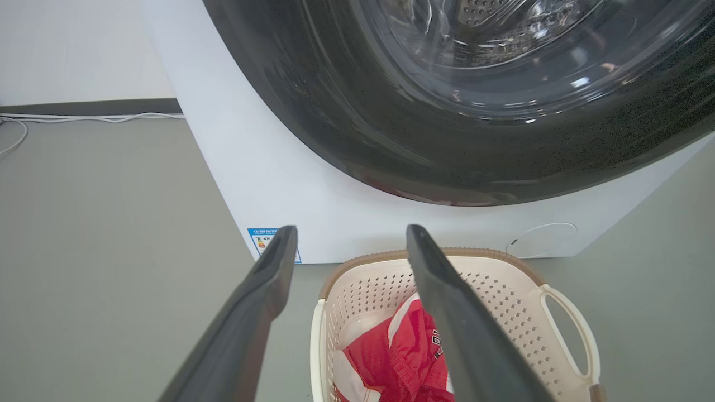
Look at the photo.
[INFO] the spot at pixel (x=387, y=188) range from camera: 0.309m
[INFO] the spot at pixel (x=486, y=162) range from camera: 0.298m
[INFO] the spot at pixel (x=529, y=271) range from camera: 0.370m
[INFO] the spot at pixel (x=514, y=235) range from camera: 0.459m
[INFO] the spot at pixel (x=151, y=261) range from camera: 0.534m
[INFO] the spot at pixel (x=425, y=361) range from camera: 0.364m
